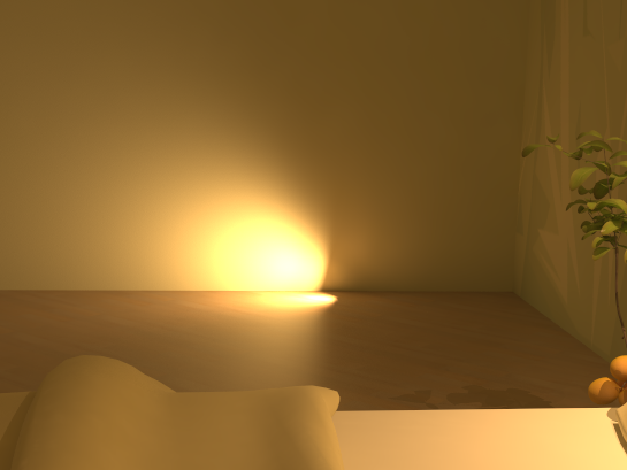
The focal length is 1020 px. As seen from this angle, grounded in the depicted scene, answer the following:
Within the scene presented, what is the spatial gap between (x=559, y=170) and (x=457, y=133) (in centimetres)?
63

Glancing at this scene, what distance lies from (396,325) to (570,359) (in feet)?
2.37

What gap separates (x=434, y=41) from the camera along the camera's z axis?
4.45 meters

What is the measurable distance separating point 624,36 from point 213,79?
176cm

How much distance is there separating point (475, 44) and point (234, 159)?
1165 millimetres

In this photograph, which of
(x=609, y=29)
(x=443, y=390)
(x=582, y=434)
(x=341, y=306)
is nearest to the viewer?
(x=582, y=434)

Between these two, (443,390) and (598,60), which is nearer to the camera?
(443,390)

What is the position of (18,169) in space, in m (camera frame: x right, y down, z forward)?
(-1.24, -0.27, 4.37)

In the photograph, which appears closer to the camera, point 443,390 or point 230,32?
point 443,390

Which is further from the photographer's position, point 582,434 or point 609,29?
point 609,29

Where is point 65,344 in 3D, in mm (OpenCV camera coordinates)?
(-863, 382, 3577)

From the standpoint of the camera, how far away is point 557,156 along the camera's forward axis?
406cm

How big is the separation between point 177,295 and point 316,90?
1069 millimetres

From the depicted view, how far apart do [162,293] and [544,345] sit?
5.51 ft

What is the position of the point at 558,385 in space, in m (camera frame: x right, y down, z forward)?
(0.78, 0.48, 3.20)

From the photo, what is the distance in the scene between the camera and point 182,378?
3196mm

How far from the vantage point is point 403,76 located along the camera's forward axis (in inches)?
175

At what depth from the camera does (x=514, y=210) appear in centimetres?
459

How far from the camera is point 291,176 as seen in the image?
4.48m

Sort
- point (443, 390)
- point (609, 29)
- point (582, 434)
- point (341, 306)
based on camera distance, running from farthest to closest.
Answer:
point (341, 306), point (609, 29), point (443, 390), point (582, 434)

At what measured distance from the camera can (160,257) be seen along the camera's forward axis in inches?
176

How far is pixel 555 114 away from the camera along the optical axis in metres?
4.10

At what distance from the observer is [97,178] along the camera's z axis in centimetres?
441
